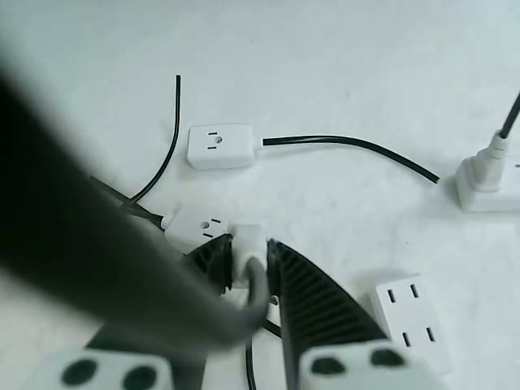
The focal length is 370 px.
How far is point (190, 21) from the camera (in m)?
0.381
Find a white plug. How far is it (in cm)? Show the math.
Location: (217, 146)
Edges: (188, 148), (261, 144)
Span in the image = √((261 - 188)² + (148 - 144)²) = 73 px
Real span ≈ 5.5 cm
Depth = focal length × real span / span in the image = 370 × 5.5 / 73 = 27.9 cm
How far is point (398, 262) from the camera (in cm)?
22.6
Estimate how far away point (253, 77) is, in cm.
32.5
